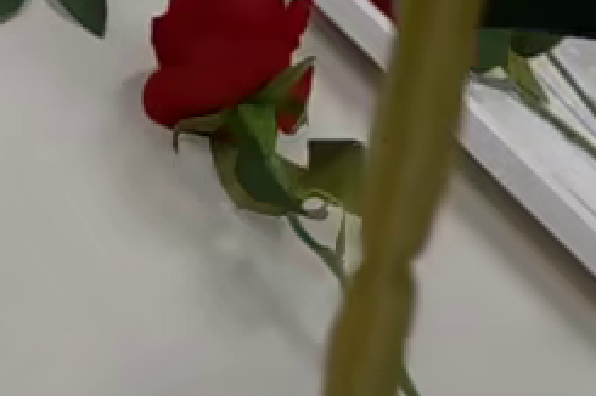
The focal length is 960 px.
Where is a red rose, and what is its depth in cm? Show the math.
Pixel: (222, 40)
Endpoints: (160, 60), (311, 13)
Apparent span = sqrt((311 - 160)^2 + (60 - 13)^2) = 158 px
Physical span ≈ 7.2 cm
Distance from the camera = focal length * physical span / apparent span = 960 * 7.2 / 158 = 43.7 cm
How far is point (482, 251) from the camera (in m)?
0.534
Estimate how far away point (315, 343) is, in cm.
42.6
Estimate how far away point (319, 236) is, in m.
0.472
